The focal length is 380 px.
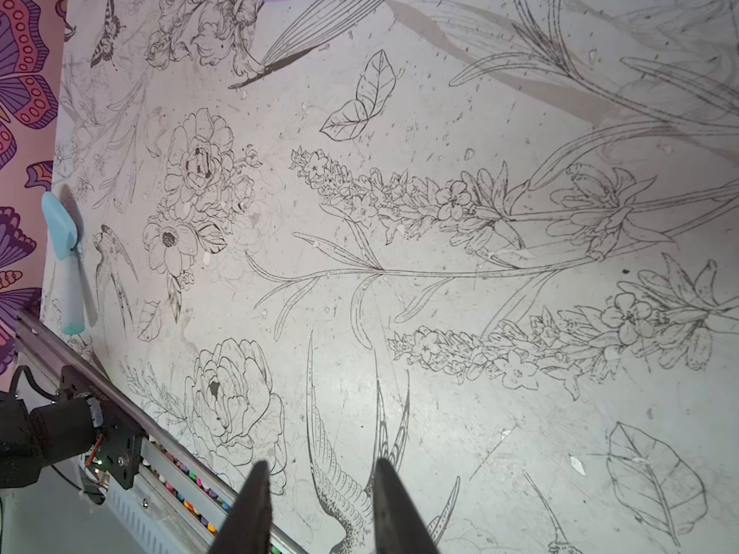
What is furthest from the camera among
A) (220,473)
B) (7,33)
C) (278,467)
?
(7,33)

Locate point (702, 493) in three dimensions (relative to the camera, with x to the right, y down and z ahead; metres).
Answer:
(0.143, 0.088, 0.192)

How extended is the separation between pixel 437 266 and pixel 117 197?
0.400 meters

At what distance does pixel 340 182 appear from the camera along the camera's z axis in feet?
0.907

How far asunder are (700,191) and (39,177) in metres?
0.808

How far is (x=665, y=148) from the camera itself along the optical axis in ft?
0.633

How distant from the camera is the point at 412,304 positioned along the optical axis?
25.2cm

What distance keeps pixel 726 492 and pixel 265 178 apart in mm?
314

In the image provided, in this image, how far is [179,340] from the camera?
1.215 ft

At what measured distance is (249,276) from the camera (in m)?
0.322

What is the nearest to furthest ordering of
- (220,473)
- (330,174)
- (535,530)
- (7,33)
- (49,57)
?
1. (535,530)
2. (330,174)
3. (220,473)
4. (7,33)
5. (49,57)

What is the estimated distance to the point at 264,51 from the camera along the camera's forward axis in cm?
31.0

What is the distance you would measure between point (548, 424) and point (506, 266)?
80 mm

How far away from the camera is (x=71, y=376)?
464 mm

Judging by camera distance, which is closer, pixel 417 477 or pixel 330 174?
pixel 417 477

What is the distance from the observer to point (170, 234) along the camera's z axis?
0.376 meters

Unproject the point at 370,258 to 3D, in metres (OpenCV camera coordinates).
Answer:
(-0.001, -0.012, 0.265)

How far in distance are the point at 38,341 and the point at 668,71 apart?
777mm

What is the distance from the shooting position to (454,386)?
9.48 inches

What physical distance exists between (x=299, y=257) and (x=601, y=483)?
218 mm

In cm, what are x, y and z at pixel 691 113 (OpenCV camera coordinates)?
(14.0, -6.8, 18.9)

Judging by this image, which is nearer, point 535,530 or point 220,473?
point 535,530

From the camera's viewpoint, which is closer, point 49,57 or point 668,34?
point 668,34
